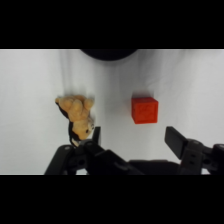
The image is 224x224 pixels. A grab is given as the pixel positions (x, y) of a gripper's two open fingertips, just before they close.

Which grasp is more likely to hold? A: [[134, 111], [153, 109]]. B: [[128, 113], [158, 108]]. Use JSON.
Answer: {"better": "B", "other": "too_narrow"}

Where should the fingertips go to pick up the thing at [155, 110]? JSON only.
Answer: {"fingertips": [[126, 112], [160, 107]]}

